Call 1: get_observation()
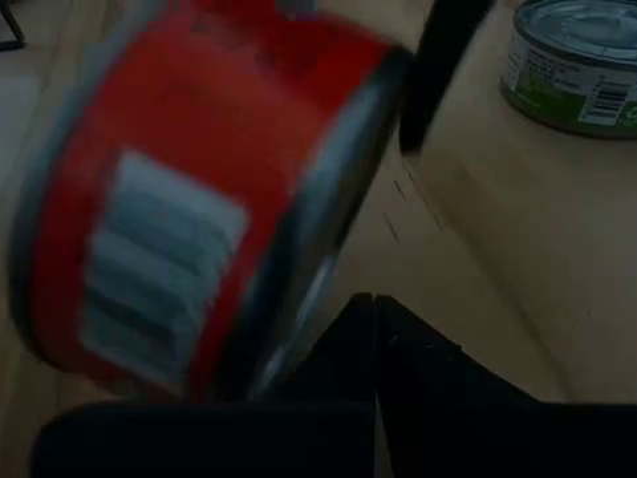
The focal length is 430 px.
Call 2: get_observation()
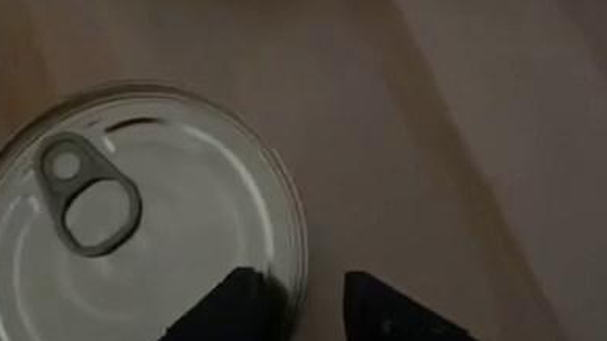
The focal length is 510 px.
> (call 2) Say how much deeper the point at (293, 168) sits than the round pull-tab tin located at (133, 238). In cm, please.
Roughly 3.8 cm.
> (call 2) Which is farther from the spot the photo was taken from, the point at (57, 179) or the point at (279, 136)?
The point at (279, 136).
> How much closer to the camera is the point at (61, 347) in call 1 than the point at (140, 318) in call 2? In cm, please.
3.8 cm.
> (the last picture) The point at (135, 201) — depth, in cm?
Roughly 12.0 cm.
